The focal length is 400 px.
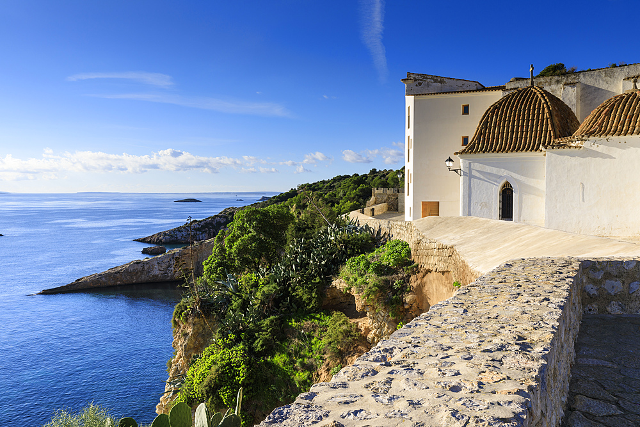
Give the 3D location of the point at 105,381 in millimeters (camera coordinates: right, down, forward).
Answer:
(-11541, 9047, 21344)

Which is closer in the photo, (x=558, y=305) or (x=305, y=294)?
(x=558, y=305)

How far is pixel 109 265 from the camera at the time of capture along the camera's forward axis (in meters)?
53.1

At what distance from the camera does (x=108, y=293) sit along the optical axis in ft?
137

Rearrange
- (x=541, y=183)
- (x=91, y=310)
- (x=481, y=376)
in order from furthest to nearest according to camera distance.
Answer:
(x=91, y=310) > (x=541, y=183) > (x=481, y=376)

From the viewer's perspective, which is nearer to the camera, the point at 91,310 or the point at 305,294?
the point at 305,294

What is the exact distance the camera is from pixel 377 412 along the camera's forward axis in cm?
169

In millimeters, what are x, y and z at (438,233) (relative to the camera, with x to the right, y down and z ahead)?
(3475, 603, 11688)

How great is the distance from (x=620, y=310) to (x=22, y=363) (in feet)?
101

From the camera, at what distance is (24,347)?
89.1 feet

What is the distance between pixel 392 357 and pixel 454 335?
0.57 meters

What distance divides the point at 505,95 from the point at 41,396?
2769 cm

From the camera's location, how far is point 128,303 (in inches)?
1503

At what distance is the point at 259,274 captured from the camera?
16.5 metres

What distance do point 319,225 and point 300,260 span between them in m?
4.34

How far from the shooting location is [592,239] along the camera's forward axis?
714 centimetres

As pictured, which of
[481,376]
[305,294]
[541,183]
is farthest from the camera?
[541,183]

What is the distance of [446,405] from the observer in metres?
1.71

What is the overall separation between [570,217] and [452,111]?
1059 cm

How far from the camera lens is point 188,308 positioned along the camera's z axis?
16.2 metres

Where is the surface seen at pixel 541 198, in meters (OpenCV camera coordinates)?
(9.28, -0.62, 16.61)

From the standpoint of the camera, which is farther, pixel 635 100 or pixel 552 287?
pixel 635 100

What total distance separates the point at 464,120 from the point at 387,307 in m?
14.8
